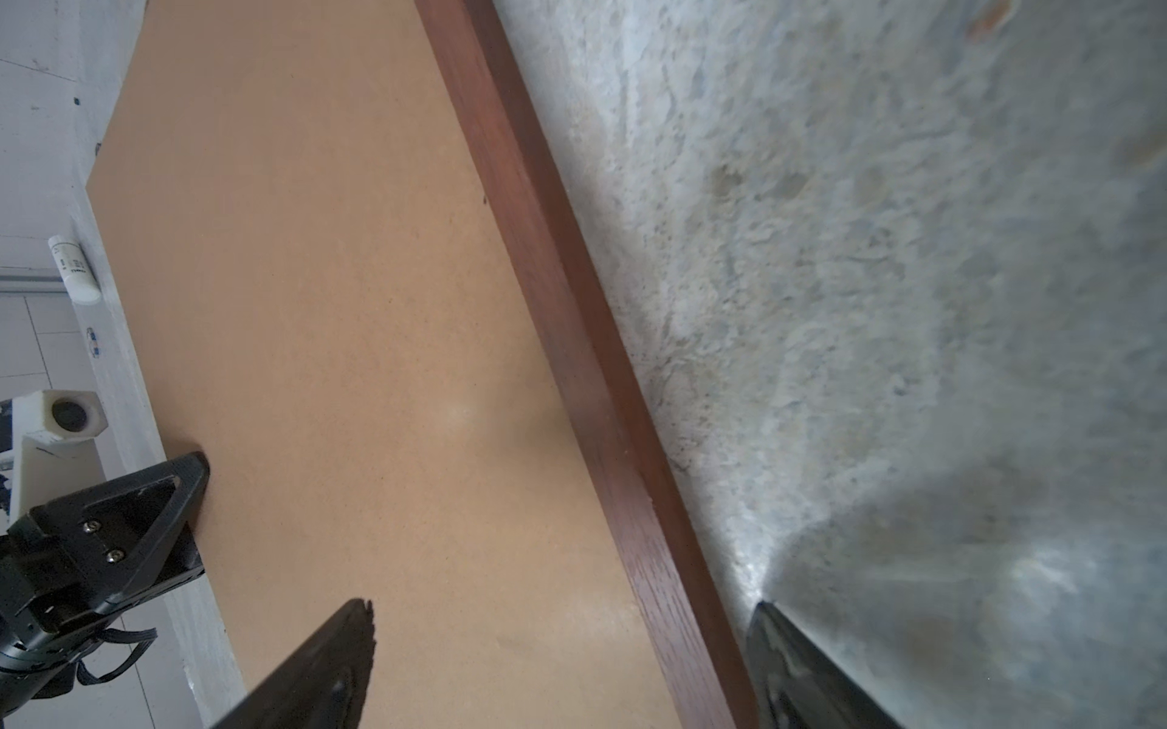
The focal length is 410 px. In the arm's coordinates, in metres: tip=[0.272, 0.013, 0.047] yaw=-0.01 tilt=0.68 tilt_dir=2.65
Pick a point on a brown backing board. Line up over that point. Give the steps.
Brown backing board: at (690, 646)
Spot straight below the gripper: (617, 565)
Gap right in the image: about 0.022 m
Gap up in the image: about -0.011 m
Image right, in the arm's axes = (cos(yaw), sin(yaw)) = (cos(-0.01), sin(-0.01)) = (1.000, -0.010)
Image up, in the arm's axes = (-sin(yaw), cos(yaw)) = (0.010, 1.000)
Move = gap right * image right + gap up * image up = 0.022 * (1.000, -0.010) + (-0.011) * (0.010, 1.000) = (0.022, -0.011) m
New position = tip + move = (0.272, 0.013) + (0.022, -0.011) = (0.294, 0.002) m
Length of the move = sqrt(0.022^2 + (-0.011)^2) = 0.025 m
Lined up before moving (within 0.02 m)? 0.025 >= 0.02, so no
